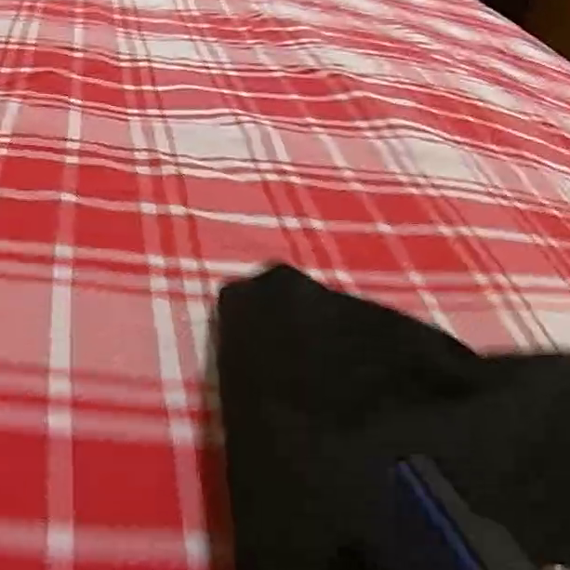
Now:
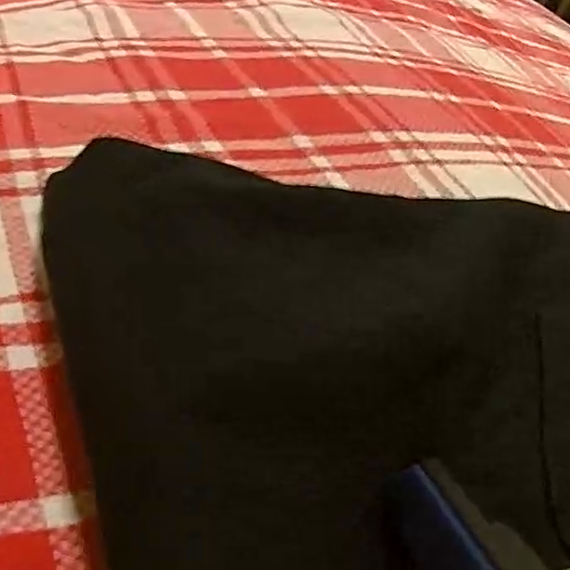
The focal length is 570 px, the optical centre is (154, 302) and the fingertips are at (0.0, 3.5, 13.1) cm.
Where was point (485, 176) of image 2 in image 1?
[568, 323]
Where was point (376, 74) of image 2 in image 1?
[487, 216]
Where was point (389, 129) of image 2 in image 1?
[490, 272]
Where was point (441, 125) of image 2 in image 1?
[537, 269]
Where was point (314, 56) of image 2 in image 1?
[436, 194]
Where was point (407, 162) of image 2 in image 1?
[502, 306]
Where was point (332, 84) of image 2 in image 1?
[448, 224]
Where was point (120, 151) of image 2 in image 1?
[290, 281]
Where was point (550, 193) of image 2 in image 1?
out of view
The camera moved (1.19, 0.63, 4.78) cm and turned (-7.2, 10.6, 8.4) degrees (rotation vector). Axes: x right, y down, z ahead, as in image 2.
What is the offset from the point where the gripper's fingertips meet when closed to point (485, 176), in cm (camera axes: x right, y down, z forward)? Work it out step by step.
Same point in image 1: (568, 323)
Lens distortion: too large to triangulate
Depth by eye ≈ 22.3 cm
Right of the camera ≈ 15.1 cm
Down from the camera ≈ -5.7 cm
From the fingertips = (right, down, depth) - fingertips = (15.1, -5.7, 22.3) - (0.0, 3.5, 13.1) = (15.1, -9.2, 9.2) cm
Between the fingers? no
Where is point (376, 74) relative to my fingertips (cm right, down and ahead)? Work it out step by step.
Same point in image 1: (487, 216)
Lens distortion: too large to triangulate
Depth by eye ≈ 27.6 cm
Right of the camera ≈ 12.1 cm
Down from the camera ≈ -12.4 cm
From the fingertips = (right, down, depth) - fingertips = (12.1, -12.4, 27.6) - (0.0, 3.5, 13.1) = (12.1, -15.9, 14.5) cm
Between the fingers? no
